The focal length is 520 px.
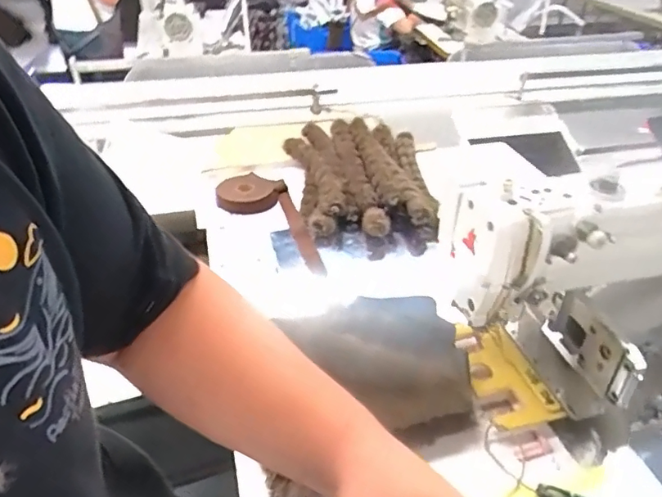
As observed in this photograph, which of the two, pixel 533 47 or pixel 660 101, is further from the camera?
pixel 533 47

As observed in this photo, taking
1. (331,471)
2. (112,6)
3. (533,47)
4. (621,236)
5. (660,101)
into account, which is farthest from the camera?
(112,6)

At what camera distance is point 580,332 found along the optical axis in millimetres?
717

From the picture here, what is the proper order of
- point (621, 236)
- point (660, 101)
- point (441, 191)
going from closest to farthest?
1. point (621, 236)
2. point (441, 191)
3. point (660, 101)

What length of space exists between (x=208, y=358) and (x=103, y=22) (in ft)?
8.55

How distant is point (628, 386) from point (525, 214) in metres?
0.24

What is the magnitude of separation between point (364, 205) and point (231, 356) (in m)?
0.70

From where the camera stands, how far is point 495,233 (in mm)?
616

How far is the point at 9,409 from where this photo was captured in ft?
0.71

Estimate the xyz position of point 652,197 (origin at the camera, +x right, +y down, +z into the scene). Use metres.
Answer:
(0.387, -0.061, 0.624)

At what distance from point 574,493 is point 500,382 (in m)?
0.16

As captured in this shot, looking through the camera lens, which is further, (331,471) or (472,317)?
(472,317)

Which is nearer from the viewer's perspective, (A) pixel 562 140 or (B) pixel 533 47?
(A) pixel 562 140

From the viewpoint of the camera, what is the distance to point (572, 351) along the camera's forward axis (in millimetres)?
718

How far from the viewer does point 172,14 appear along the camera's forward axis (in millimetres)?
2331

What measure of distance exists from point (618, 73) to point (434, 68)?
594 mm

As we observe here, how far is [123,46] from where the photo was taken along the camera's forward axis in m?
2.61

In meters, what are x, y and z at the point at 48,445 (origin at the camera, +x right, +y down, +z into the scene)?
(-0.125, 0.087, 0.234)

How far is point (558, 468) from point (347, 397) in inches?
15.54

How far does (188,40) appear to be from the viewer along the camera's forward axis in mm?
2287

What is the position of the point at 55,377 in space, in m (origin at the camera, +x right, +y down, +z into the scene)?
(-0.125, 0.059, 0.240)

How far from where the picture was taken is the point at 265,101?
1.60 m

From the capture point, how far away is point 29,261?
9.01 inches
